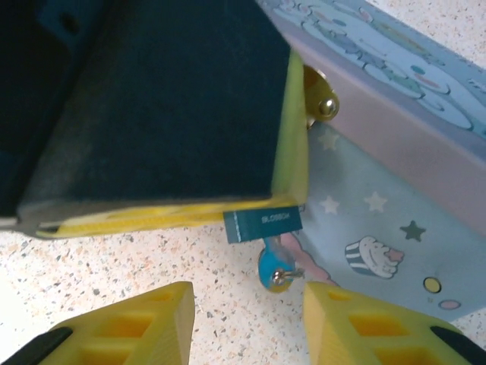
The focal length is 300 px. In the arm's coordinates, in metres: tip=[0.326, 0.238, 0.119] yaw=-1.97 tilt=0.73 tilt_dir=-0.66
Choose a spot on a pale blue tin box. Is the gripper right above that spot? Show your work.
Pale blue tin box: pixel (395, 190)
Going straight down, the gripper lands at: (210, 277)
Offset right in the picture ≈ 0.044 m
Offset up in the picture ≈ 0.032 m
Picture right, in the arm's axes = (cos(yaw), sin(yaw)) = (cos(-1.97), sin(-1.97)) = (-0.389, -0.921)
Picture up, in the arm's axes = (-sin(yaw), cos(yaw)) = (0.921, -0.389)
Move = offset right × picture right + offset up × picture up = 0.044 × (-0.389, -0.921) + 0.032 × (0.921, -0.389) = (0.012, -0.053) m
New position = tip + move = (0.326, 0.238) + (0.012, -0.053) = (0.338, 0.185) m
Distance to move = √(0.012² + (-0.053)²) = 0.054 m
Lined up (within 0.02 m)? 0.054 ≥ 0.02, so no
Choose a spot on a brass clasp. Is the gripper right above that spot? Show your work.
Brass clasp: pixel (326, 105)
Going straight down, the gripper lands at: (210, 277)
Offset right in the picture ≈ 0.018 m
Offset up in the picture ≈ 0.053 m
Picture right, in the arm's axes = (cos(yaw), sin(yaw)) = (cos(-1.97), sin(-1.97)) = (-0.389, -0.921)
Picture up, in the arm's axes = (-sin(yaw), cos(yaw)) = (0.921, -0.389)
Move = offset right × picture right + offset up × picture up = 0.018 × (-0.389, -0.921) + 0.053 × (0.921, -0.389) = (0.042, -0.037) m
New position = tip + move = (0.326, 0.238) + (0.042, -0.037) = (0.368, 0.201) m
Distance to move = √(0.042² + (-0.037)²) = 0.056 m
Lined up (within 0.02 m)? 0.056 ≥ 0.02, so no
